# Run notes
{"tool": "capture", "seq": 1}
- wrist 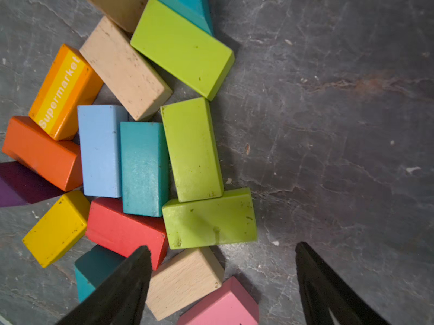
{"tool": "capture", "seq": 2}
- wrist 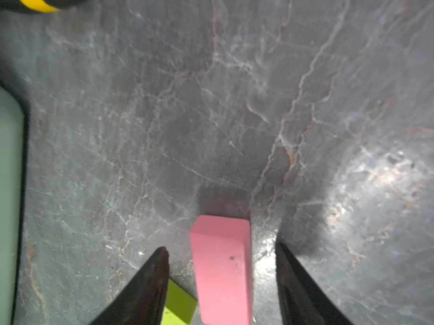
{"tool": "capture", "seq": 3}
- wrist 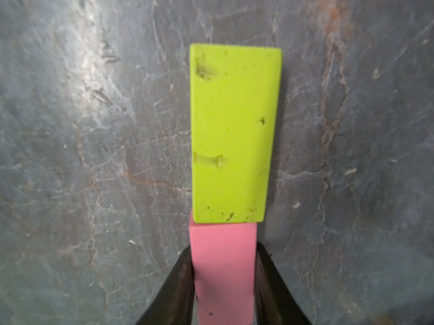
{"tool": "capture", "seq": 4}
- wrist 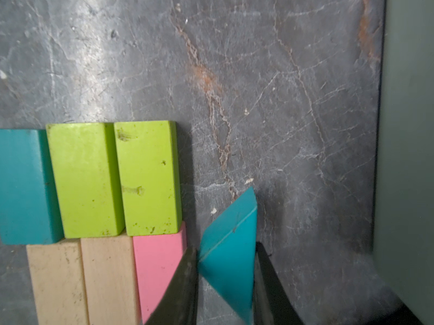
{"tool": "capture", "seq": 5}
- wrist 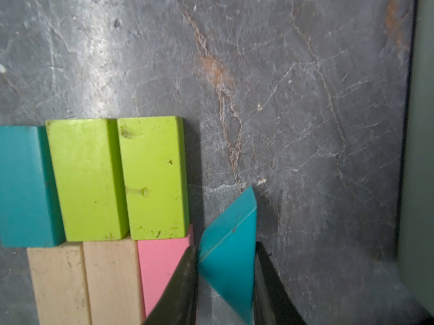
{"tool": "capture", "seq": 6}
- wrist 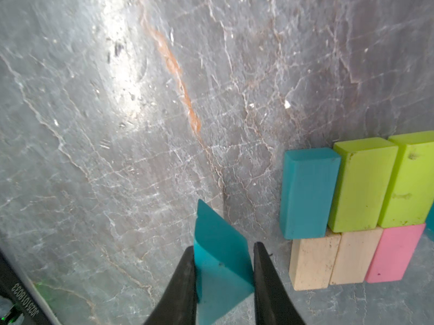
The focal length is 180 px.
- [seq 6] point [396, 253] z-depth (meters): 0.141
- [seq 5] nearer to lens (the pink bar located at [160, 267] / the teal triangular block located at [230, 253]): teal triangular block
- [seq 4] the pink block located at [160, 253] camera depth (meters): 0.110
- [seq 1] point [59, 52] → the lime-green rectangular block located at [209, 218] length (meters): 0.147
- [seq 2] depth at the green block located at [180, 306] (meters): 0.121
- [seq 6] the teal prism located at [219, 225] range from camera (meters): 0.099
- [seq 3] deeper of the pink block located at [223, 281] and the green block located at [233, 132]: pink block
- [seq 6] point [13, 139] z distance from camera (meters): 0.117
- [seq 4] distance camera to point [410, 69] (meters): 0.088
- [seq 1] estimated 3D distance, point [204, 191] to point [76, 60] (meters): 0.120
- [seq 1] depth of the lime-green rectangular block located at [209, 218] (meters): 0.121
